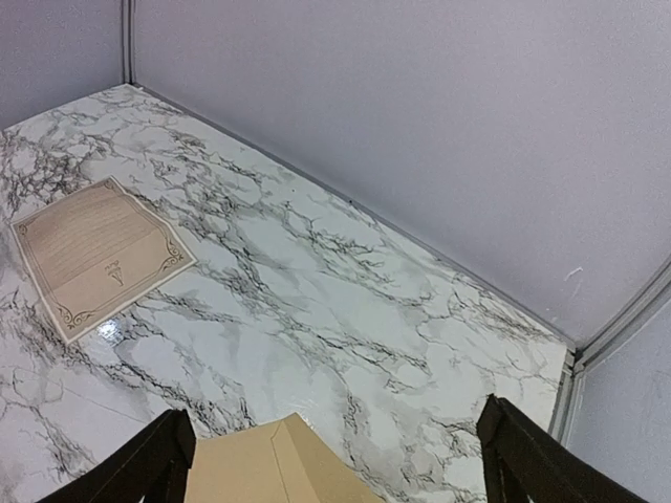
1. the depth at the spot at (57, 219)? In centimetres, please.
41.6 cm.
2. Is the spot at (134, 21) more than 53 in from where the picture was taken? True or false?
False.
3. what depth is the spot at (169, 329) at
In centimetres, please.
34.6 cm.
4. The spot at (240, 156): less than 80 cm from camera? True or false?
True.
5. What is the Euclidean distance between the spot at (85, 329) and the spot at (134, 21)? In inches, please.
31.6 in.
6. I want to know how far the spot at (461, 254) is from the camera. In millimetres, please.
517 mm.
